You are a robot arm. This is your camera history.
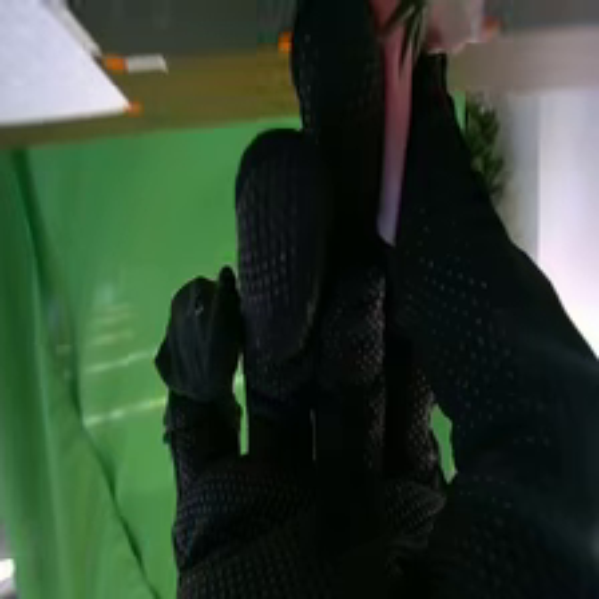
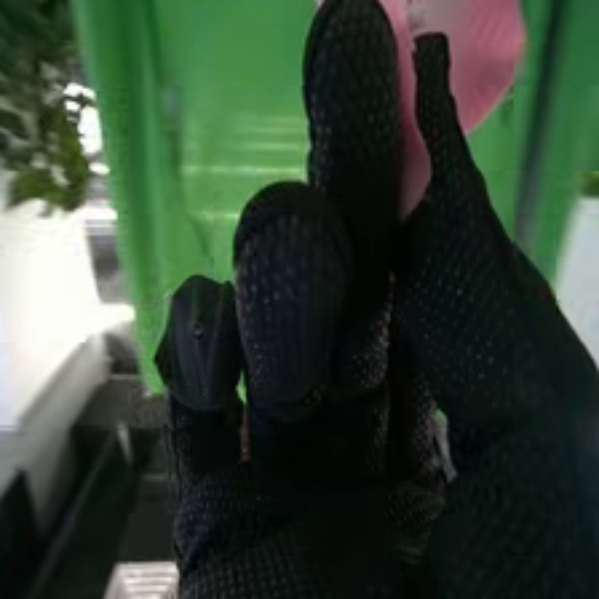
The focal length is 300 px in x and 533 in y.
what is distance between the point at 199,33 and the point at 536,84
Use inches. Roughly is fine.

About 44 inches

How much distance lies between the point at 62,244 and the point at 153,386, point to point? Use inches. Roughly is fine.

About 82 inches

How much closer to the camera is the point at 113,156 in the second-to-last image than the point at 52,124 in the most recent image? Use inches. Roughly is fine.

49 inches

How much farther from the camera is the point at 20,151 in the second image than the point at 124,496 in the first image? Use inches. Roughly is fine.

42 inches

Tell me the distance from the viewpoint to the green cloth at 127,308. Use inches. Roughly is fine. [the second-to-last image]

About 42 inches

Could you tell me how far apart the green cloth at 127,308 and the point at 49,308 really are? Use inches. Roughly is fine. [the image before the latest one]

About 10 inches

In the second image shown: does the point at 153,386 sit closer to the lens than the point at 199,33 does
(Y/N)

N

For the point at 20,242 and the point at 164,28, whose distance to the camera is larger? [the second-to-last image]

The point at 20,242

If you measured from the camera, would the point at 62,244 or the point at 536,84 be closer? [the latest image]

The point at 536,84

